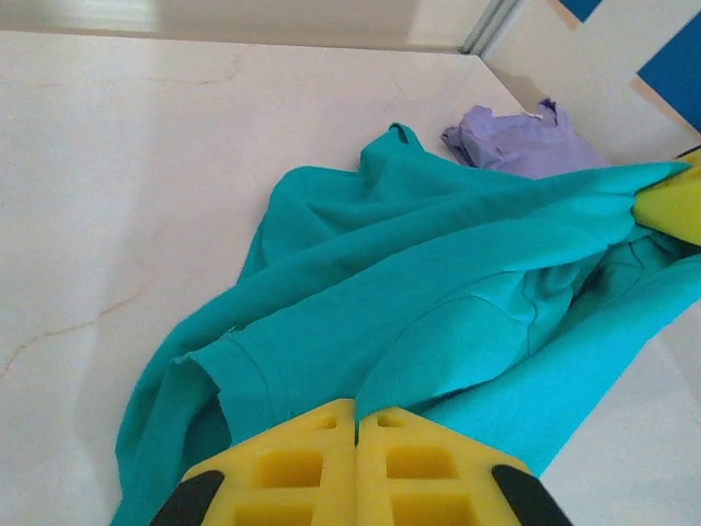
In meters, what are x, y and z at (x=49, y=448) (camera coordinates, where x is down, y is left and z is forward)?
(0.099, 0.160, 0.226)

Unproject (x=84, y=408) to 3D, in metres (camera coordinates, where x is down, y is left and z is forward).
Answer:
(0.083, 0.151, 0.242)

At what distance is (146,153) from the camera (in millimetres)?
355

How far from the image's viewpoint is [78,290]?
27.5cm

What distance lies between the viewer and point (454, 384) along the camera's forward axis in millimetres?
105

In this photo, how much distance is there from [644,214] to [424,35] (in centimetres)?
58.2

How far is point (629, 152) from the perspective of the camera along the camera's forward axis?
2.086 feet

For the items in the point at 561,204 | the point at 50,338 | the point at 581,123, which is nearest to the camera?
the point at 561,204

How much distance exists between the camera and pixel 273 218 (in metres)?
0.352

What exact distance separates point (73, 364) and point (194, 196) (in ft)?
0.506

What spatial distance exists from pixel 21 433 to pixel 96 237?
0.131 metres

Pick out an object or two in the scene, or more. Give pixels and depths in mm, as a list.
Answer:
- crumpled lavender shirt (526, 140): 525 mm

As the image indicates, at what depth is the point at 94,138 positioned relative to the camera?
34.3 centimetres

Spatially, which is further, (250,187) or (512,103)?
(512,103)

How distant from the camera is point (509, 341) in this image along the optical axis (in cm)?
12.5

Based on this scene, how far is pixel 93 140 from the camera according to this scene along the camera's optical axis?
34.1cm

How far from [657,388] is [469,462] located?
500 millimetres

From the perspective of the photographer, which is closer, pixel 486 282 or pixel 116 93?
pixel 486 282
